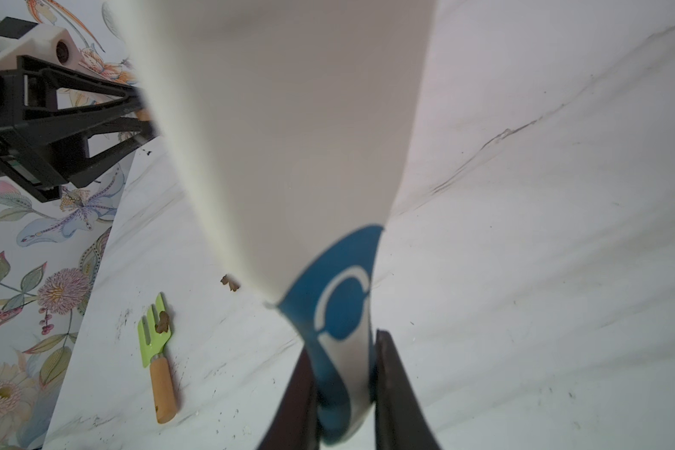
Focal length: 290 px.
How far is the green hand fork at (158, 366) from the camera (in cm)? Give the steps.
Real span ≈ 17.8 cm
Edges: (150, 305), (167, 421)
Span in pixels = √((167 - 150)² + (421 - 305)²) = 117 px
Distance = focal length × real span / span in pixels = 290 × 17.8 / 117 = 44.1 cm
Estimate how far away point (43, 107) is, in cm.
20.2
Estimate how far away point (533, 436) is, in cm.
21.7
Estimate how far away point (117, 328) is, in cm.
53.7
